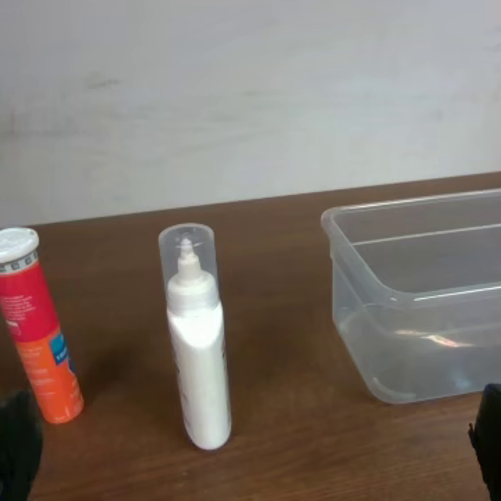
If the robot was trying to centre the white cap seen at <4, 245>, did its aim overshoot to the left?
No.

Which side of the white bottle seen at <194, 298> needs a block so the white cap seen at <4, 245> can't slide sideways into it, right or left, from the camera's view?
Left.

